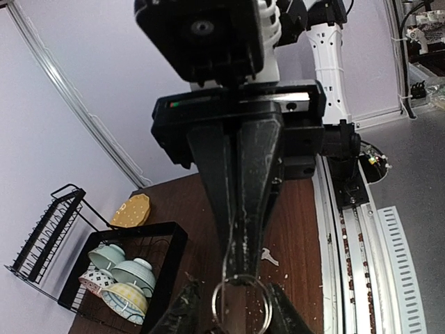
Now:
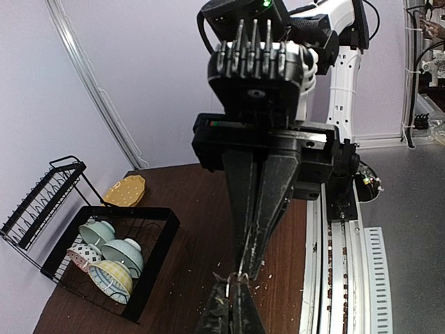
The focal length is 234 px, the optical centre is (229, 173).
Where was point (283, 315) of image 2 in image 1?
[305, 315]
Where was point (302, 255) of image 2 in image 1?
[316, 249]
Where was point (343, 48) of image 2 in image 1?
[319, 26]
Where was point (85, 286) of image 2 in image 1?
[103, 312]
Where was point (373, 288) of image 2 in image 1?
[397, 272]
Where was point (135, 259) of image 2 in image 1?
[145, 278]
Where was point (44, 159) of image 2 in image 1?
[46, 192]
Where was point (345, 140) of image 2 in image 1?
[341, 120]
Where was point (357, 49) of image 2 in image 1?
[335, 25]
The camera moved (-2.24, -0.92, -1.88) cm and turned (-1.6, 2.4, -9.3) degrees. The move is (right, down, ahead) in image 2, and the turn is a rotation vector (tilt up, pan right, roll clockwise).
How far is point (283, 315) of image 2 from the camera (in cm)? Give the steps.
Same point in image 1: (305, 315)
Lens distortion: too large to triangulate
Depth by eye: about 35.2 cm
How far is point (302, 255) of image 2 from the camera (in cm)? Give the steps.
Same point in image 1: (316, 249)
Lens distortion: too large to triangulate
Depth by eye: about 43.5 cm
